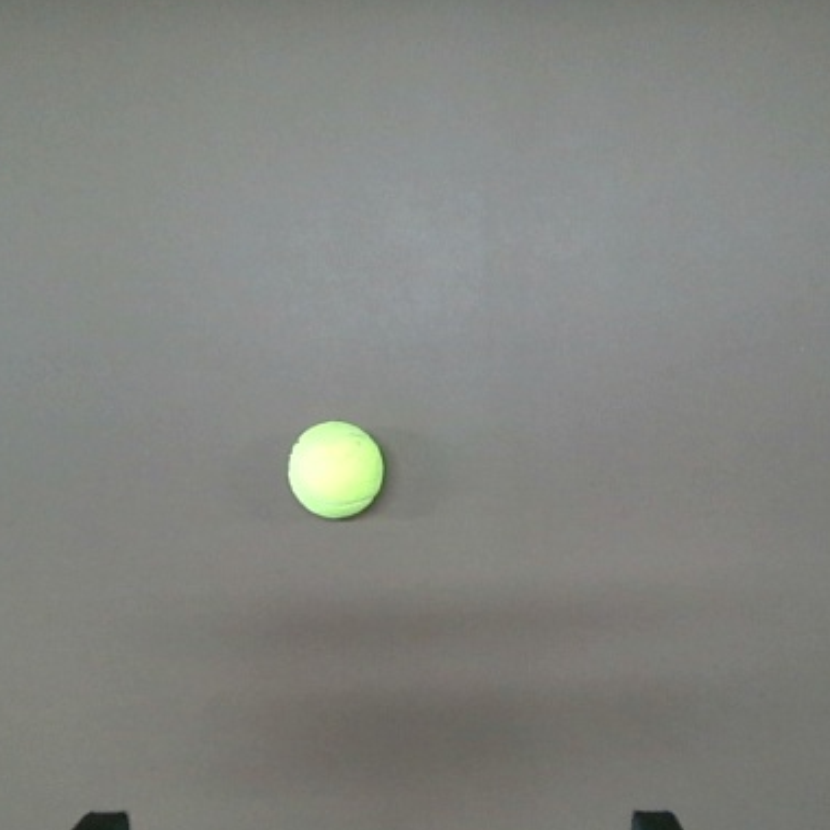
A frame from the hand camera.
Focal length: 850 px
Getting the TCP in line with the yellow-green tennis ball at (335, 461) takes 5.9 centimeters left and 5.5 centimeters up.
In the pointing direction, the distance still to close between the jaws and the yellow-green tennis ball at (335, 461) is 41.6 centimeters.
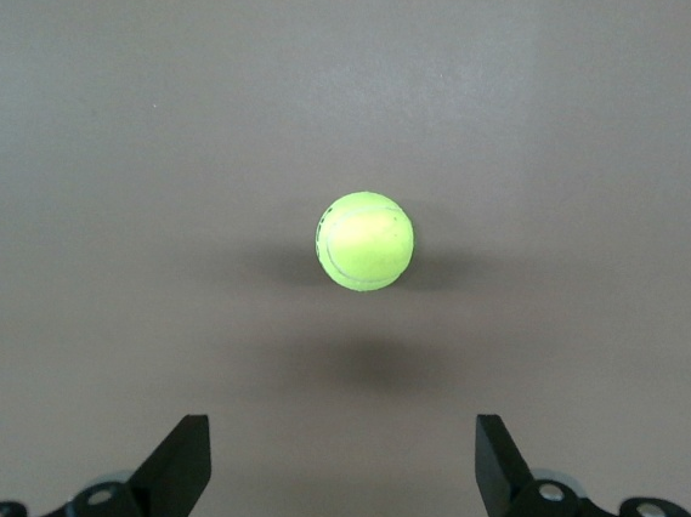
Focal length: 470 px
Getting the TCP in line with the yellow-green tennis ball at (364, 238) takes 0.5 centimeters right and 5.5 centimeters up.
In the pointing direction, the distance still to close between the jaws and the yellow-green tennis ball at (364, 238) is 14.2 centimeters.
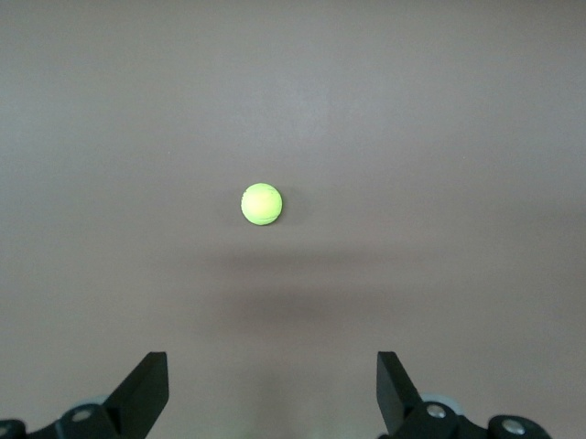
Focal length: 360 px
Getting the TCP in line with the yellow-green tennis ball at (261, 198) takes 4.4 centimeters left and 6.6 centimeters up.
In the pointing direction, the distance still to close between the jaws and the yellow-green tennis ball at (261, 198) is 39.9 centimeters.
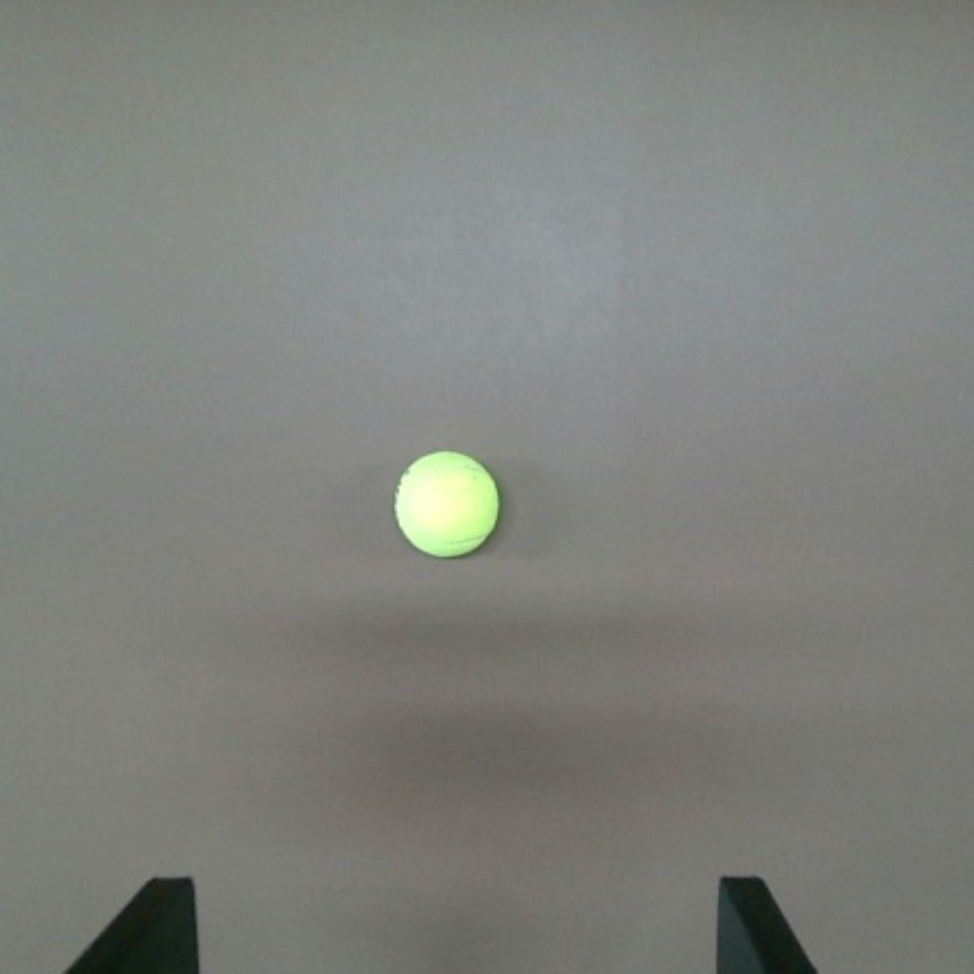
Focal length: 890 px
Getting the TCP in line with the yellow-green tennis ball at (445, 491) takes 3.4 centimeters left and 6.9 centimeters up.
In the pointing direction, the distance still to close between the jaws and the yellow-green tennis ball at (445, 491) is 39.2 centimeters.
